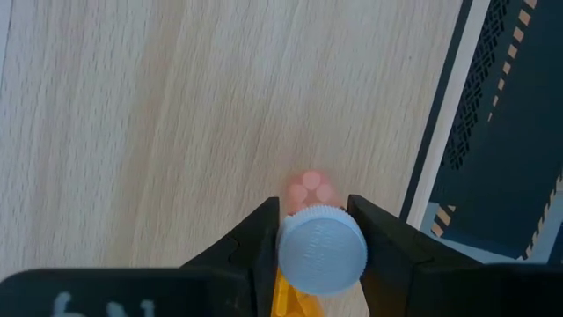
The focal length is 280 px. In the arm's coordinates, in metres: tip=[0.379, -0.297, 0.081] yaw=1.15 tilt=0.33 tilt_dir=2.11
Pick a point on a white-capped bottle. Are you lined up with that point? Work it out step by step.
White-capped bottle: at (323, 251)
Where the gripper would land: (312, 208)
Gap right in the image ≈ -0.005 m (measured parallel to the ground, though from here the point appears right of the landing spot)
Gap up in the image ≈ -0.004 m
Image right, in the arm's axes = (cos(yaw), sin(yaw)) = (cos(1.15), sin(1.15)) = (0.408, 0.913)
Image up, in the arm's axes = (-sin(yaw), cos(yaw)) = (-0.913, 0.408)
Move = gap right * image right + gap up * image up = -0.005 * (0.408, 0.913) + (-0.004) * (-0.913, 0.408) = (0.002, -0.006) m
Goal = tip + move = (0.379, -0.297) + (0.002, -0.006) = (0.381, -0.303) m
Length of the move = sqrt(0.002^2 + (-0.006)^2) = 0.006 m
Lined up (within 0.02 m)? 0.006 < 0.02, so yes
